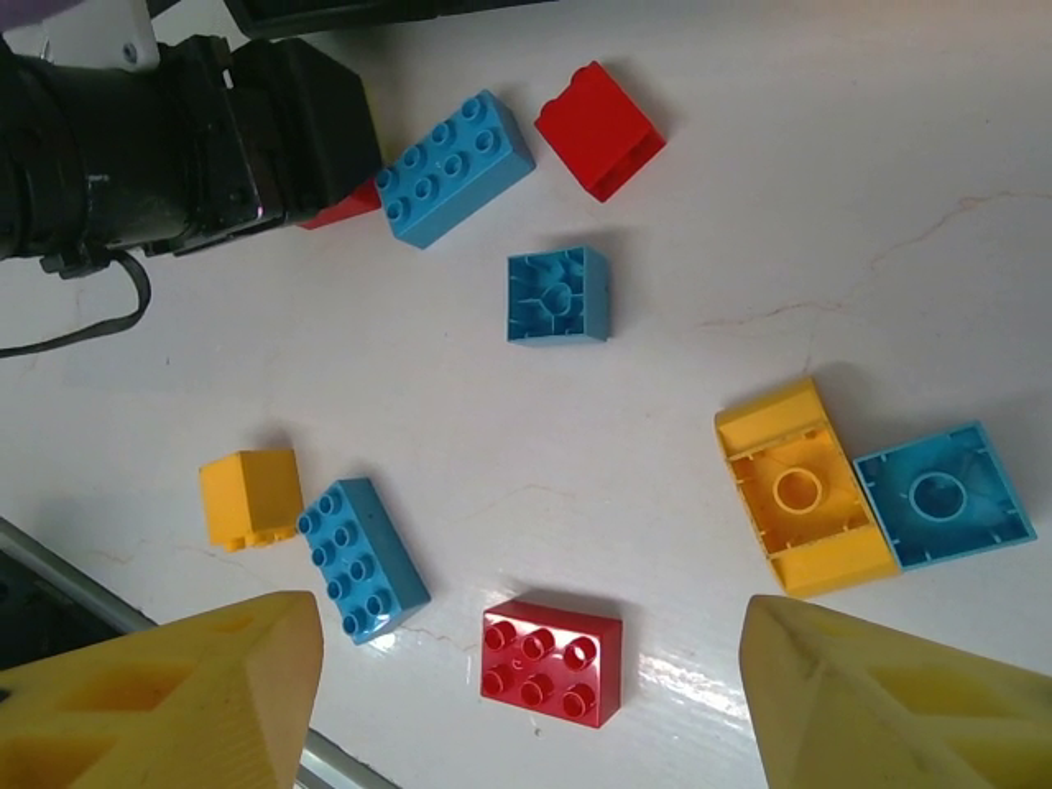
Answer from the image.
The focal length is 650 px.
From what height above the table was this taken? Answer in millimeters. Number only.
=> 222
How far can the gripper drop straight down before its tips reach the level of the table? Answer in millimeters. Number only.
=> 138
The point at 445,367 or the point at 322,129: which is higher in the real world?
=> point at 322,129
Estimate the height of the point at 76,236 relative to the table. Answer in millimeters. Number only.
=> 125
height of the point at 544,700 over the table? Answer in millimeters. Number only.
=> 21
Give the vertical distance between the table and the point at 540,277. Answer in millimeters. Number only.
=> 15
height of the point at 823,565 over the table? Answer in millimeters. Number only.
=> 19
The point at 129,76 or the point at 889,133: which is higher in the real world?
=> point at 129,76
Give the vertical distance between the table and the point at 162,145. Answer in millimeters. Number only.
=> 106
